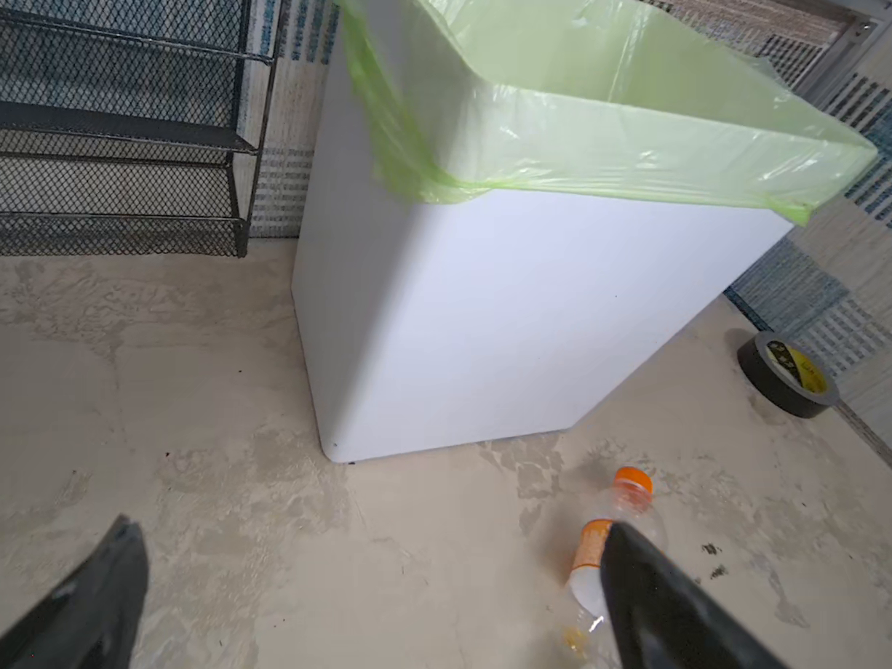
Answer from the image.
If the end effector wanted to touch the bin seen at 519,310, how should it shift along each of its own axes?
right: 3.7 inches; down: 2.8 inches; forward: 7.7 inches

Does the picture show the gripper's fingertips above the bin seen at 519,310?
no

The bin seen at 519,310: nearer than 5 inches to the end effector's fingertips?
no

